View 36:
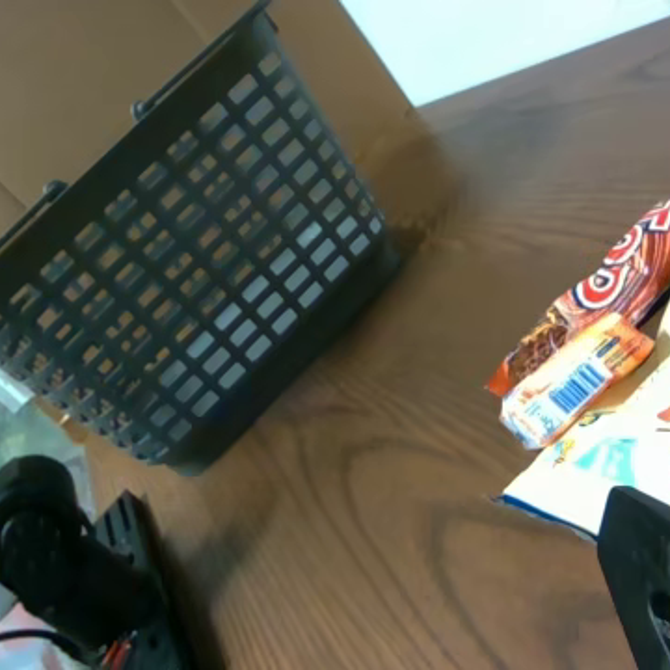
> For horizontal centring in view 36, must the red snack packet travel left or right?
left
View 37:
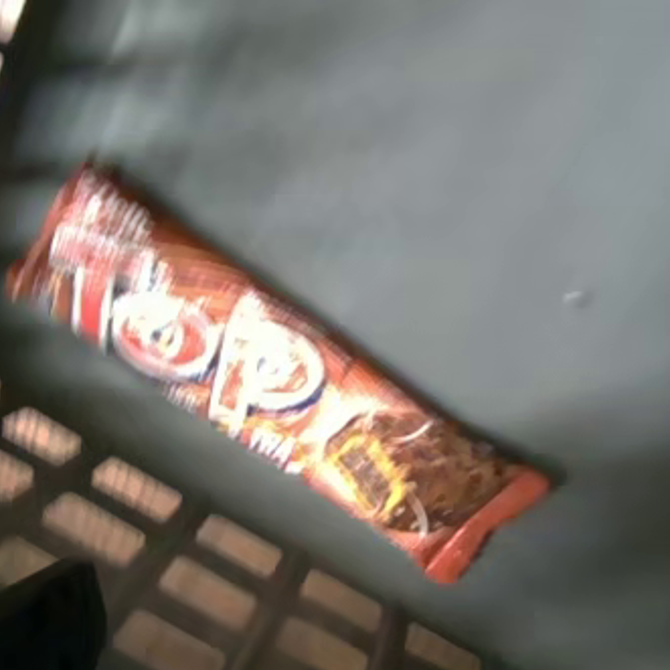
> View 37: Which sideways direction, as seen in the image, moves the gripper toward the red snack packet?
left
